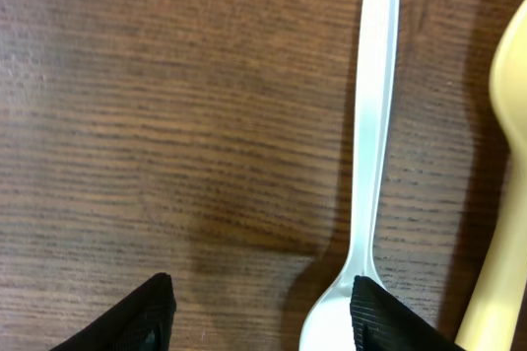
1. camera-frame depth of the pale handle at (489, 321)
0.107 meters or so.
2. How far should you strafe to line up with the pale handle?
0.077 meters to the right or so.
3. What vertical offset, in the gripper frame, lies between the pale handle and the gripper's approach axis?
The pale handle is 0.019 meters down.
